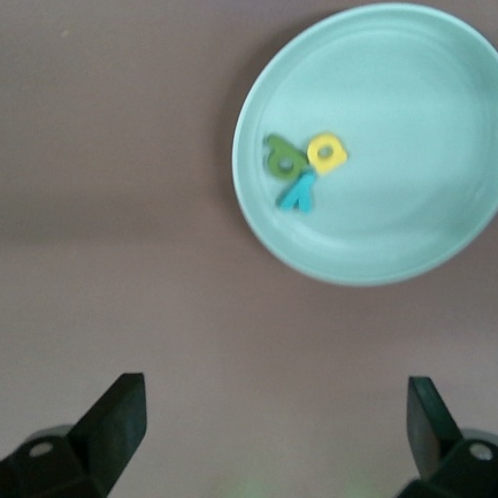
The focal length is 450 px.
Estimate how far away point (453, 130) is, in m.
0.320
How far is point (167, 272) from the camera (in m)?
0.357
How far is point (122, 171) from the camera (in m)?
0.312
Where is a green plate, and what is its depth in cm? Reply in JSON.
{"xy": [399, 222], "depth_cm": 35.3}
